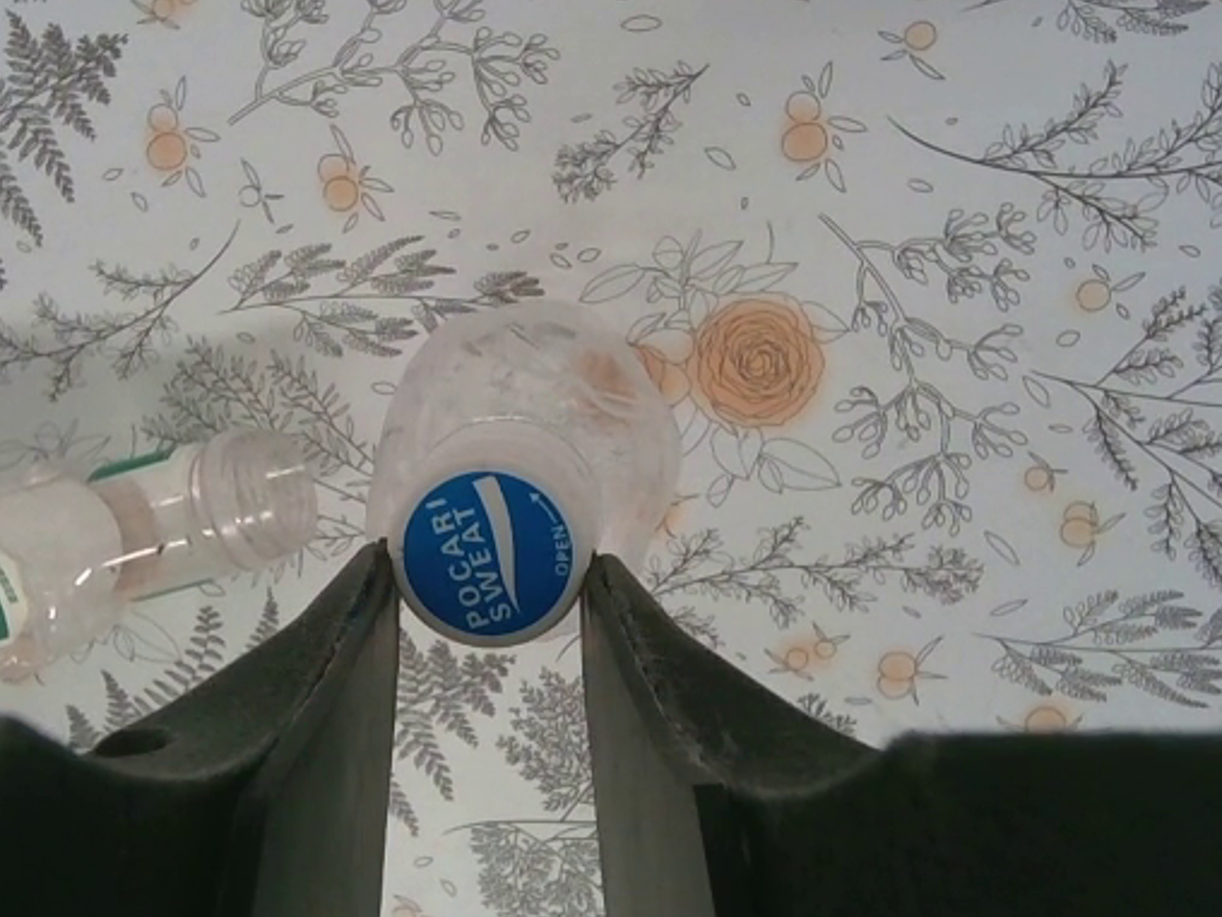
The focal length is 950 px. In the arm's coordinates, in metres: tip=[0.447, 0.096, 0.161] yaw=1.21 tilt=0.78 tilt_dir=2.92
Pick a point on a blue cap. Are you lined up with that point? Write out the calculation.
Blue cap: at (489, 552)
Where the gripper would land, going straight down: (493, 570)
Error right in the image ≈ 0.002 m
Error up in the image ≈ 0.007 m
Image right, in the arm's axes = (cos(yaw), sin(yaw)) = (cos(1.21), sin(1.21)) = (0.353, 0.936)
Image up, in the arm's axes = (-sin(yaw), cos(yaw)) = (-0.936, 0.353)
Move = error right · image right + error up · image up = 0.002 · (0.353, 0.936) + 0.007 · (-0.936, 0.353) = (-0.006, 0.004) m
New position = tip + move = (0.447, 0.096) + (-0.006, 0.004) = (0.441, 0.100) m
Distance to move = √((-0.006)² + 0.004²) = 0.007 m
Lined up (within 0.02 m)? 0.007 < 0.02, so yes
